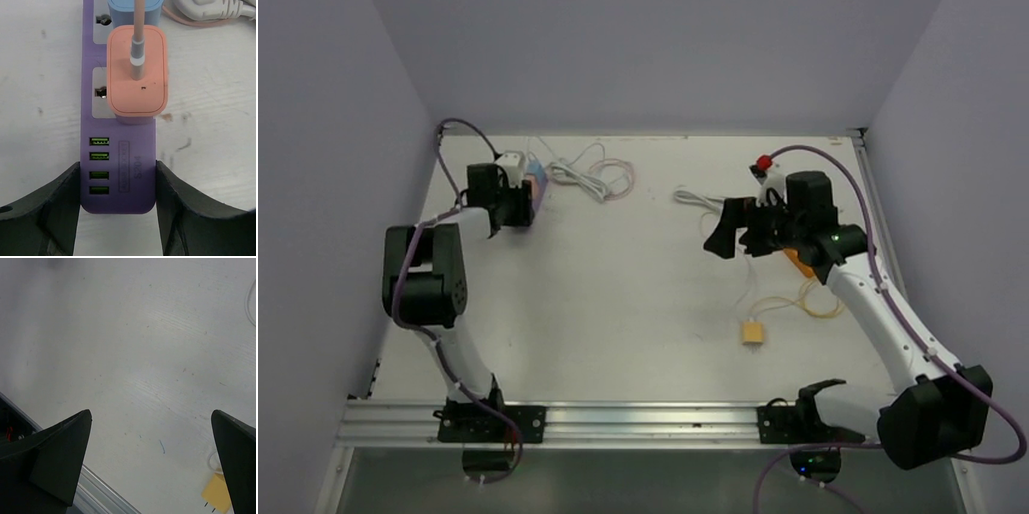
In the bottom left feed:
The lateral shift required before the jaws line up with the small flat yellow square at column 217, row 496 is 0.092 m right.
